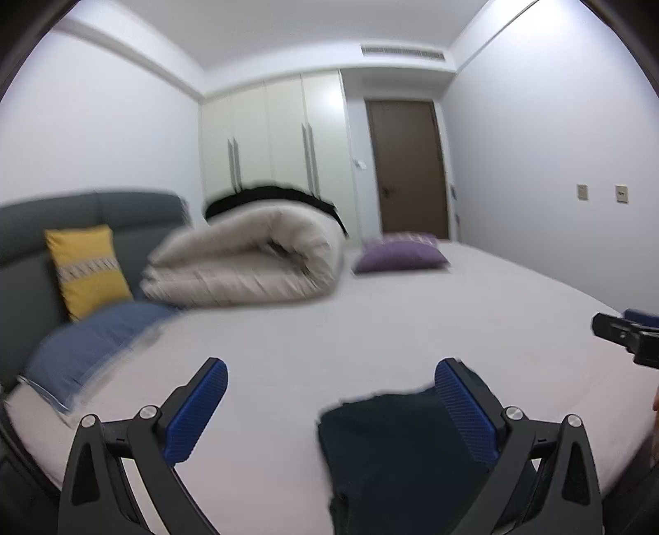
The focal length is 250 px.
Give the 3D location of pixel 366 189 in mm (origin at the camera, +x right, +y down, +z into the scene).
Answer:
(446, -1120, 2942)

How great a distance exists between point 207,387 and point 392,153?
327.5 centimetres

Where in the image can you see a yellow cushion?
(87,270)

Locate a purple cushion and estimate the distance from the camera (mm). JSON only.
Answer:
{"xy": [401, 258], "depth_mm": 1060}

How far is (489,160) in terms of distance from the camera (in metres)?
1.884

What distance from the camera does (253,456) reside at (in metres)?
0.296

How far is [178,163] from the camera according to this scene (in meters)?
2.203

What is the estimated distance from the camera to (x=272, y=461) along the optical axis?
0.943 feet

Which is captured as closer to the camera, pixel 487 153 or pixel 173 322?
pixel 173 322

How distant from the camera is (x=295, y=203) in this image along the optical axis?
1.143 m

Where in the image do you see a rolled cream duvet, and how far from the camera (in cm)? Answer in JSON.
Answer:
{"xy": [246, 264], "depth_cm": 102.4}

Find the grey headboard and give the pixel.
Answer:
(103, 213)

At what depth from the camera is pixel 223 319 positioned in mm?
825

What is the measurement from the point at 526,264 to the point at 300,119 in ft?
8.727

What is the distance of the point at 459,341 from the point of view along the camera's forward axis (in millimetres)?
508

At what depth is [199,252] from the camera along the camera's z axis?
3.419ft

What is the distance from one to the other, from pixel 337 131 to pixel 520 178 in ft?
6.170

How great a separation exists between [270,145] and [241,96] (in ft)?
2.681

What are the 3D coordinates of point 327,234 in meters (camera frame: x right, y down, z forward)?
(-0.013, -0.176, 0.949)

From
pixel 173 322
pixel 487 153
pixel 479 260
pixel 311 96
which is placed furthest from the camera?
pixel 311 96

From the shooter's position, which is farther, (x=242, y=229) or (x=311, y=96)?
(x=311, y=96)
